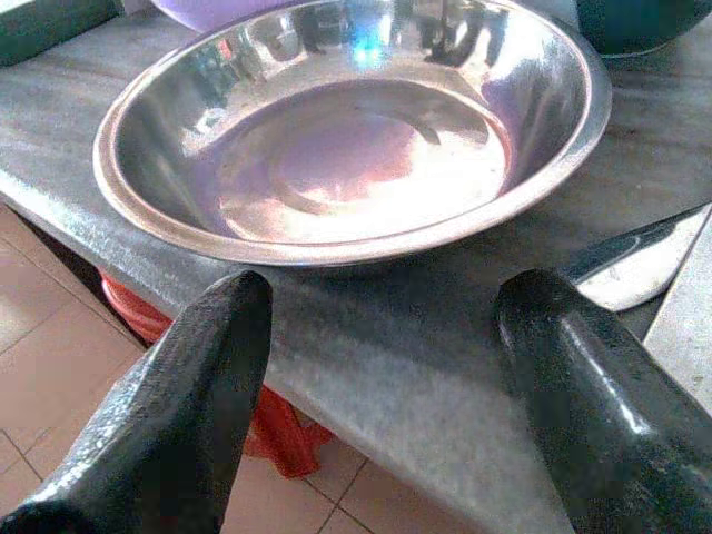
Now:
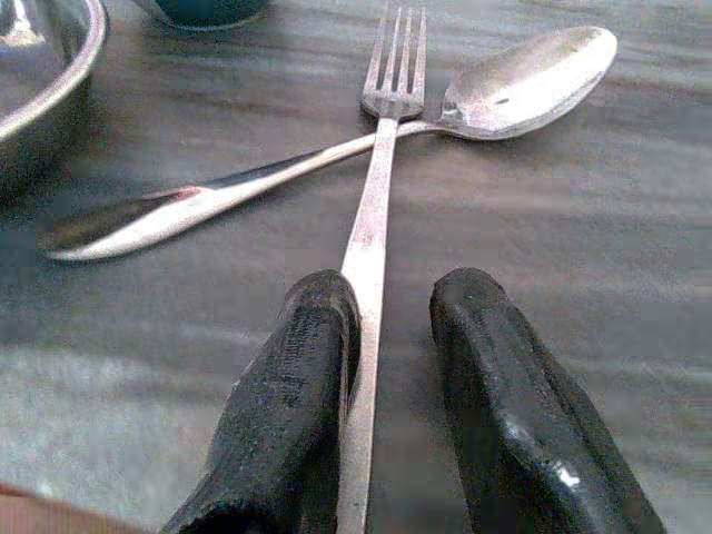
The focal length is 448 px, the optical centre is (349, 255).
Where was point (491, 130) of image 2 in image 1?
out of view
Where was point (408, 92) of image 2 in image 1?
out of view
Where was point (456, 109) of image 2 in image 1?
out of view
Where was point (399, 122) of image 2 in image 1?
out of view
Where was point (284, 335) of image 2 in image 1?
on the gripper
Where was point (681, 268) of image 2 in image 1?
out of view
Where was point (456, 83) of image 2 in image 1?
out of view
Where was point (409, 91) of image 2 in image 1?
out of view
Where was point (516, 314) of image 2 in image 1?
on the gripper
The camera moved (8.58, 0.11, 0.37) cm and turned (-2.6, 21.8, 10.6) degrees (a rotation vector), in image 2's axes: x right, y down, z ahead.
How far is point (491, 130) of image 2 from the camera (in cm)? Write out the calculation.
Match in image 1: out of view, so can't triangulate
Depth by eye ~ 14.6 cm
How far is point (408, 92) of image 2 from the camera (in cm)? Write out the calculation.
Match in image 1: out of view, so can't triangulate
Depth by eye ~ 15.5 cm
